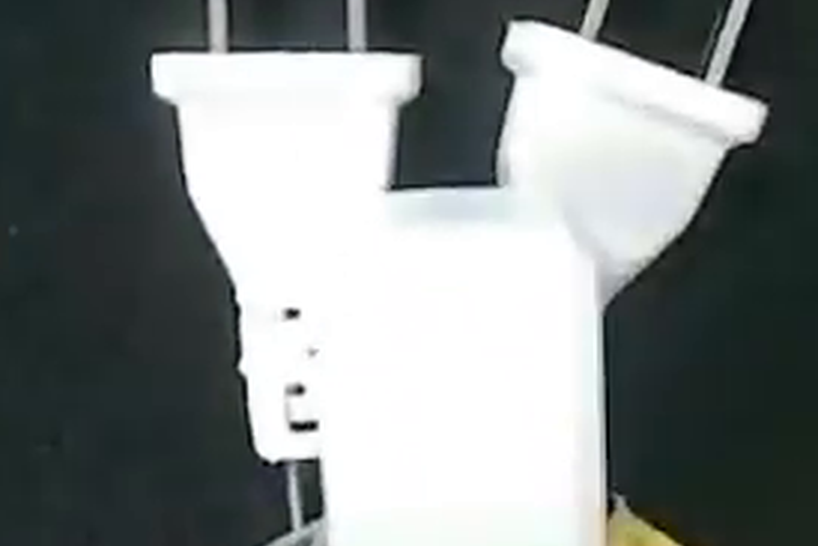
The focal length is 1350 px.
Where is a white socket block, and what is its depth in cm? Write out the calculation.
Position in the image: (464, 460)
Opposite edges: (327, 534), (605, 526)
Span in pixels = sqrt((605 - 327)**2 + (534 - 526)**2) = 278 px
Real span ~ 2.1 cm
Depth = focal length * real span / span in pixels = 1350 * 2.1 / 278 = 10.2 cm
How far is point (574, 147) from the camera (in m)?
0.121
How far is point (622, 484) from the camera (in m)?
0.138
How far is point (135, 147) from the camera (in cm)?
13.1
